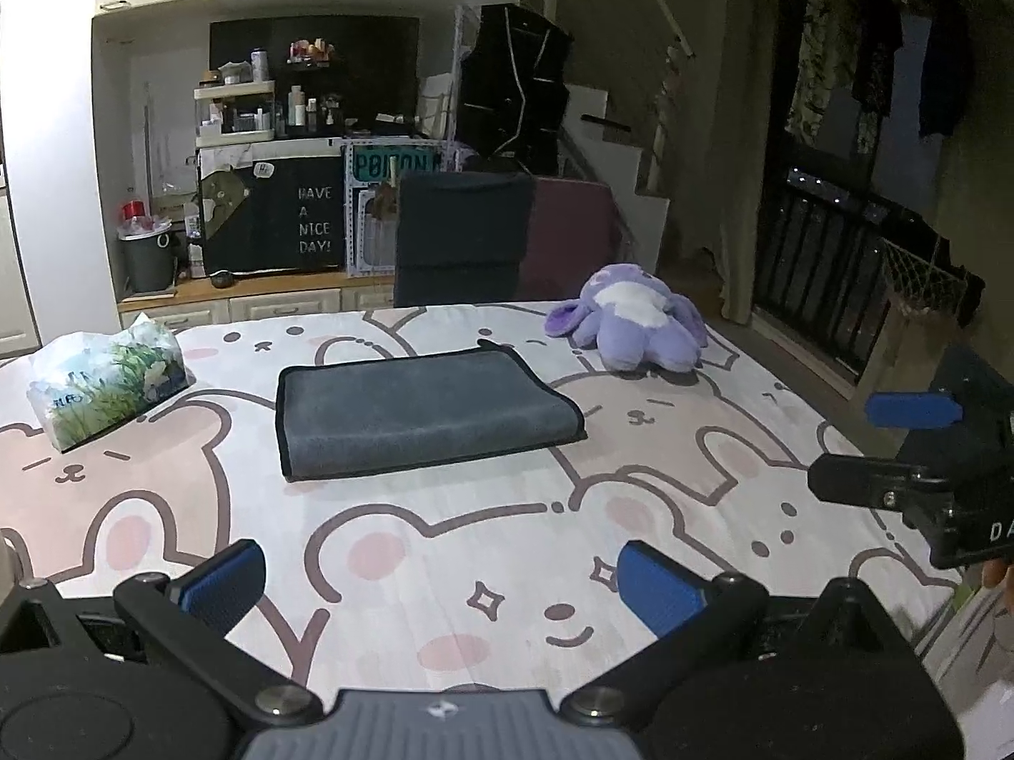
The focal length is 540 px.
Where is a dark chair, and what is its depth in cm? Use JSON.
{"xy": [461, 236], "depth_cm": 137.7}
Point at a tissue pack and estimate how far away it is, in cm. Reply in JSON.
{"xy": [111, 382], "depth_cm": 48.6}
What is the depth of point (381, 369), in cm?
63.1
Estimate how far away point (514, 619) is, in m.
0.368
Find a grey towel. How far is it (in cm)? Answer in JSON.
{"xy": [421, 411], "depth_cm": 55.5}
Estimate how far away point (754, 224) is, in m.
2.611
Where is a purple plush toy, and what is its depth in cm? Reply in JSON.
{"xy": [632, 318], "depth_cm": 67.4}
